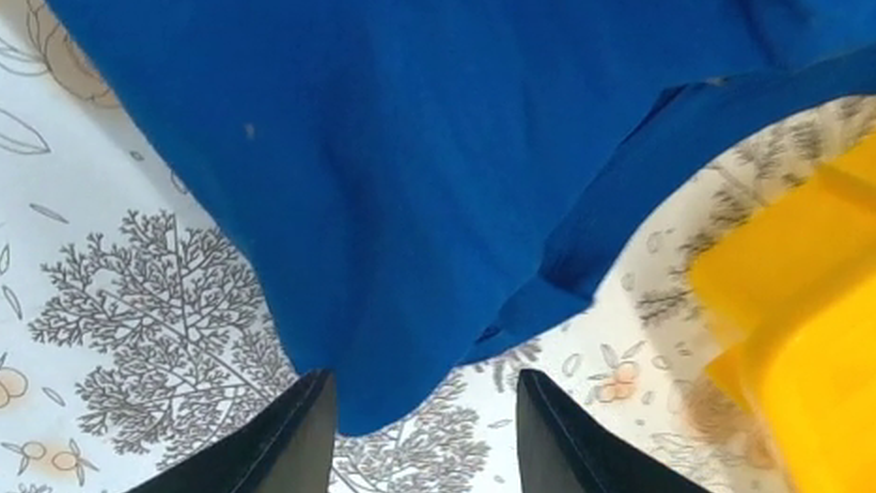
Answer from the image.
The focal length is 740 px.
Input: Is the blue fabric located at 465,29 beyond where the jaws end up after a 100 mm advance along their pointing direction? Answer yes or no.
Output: No
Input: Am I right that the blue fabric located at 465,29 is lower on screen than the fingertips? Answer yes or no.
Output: No
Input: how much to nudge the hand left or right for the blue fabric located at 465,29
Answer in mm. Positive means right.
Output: 9
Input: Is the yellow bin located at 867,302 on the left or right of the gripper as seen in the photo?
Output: right
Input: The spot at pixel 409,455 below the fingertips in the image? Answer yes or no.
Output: Yes
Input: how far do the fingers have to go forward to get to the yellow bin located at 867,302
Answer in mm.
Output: 36
